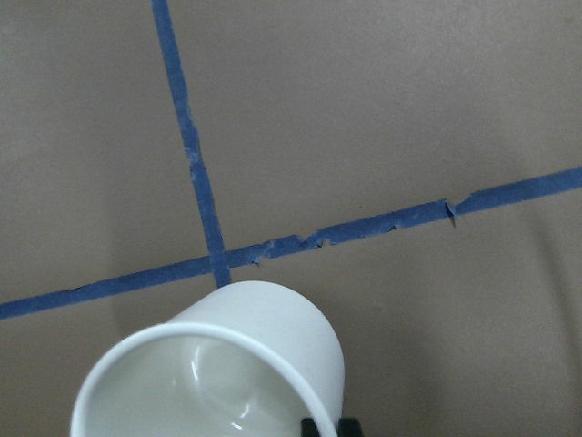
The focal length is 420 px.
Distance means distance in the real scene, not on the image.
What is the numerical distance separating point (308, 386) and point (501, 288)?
4.49 inches

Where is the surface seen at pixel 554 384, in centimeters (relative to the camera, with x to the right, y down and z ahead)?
(12.6, 8.0, 20.1)

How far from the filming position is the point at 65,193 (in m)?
0.256

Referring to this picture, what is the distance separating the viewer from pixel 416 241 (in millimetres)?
214

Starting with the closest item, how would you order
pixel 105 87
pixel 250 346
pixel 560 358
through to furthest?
pixel 250 346, pixel 560 358, pixel 105 87

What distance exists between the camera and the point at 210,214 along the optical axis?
0.237m

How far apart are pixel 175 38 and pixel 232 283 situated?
14.4 cm

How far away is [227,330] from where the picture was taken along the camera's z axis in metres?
0.159

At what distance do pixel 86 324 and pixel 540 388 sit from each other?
0.811 ft

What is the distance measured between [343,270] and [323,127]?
77 millimetres

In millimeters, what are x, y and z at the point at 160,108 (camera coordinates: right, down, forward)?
(-76, -63, 244)

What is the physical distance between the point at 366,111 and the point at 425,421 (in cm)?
16.1

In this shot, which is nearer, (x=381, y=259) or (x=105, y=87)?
(x=381, y=259)

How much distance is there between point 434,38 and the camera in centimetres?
21.4

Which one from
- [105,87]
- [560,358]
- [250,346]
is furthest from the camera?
[105,87]

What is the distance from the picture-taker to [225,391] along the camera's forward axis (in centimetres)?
21.4

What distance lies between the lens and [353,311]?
22.0 centimetres

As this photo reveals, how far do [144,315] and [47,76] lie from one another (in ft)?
0.522

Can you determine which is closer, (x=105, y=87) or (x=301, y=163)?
(x=301, y=163)

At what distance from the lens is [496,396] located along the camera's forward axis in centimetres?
20.6

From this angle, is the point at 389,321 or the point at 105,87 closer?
the point at 389,321

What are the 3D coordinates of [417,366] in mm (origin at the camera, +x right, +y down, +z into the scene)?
(64, 76, 213)

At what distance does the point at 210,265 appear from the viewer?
23.6 centimetres
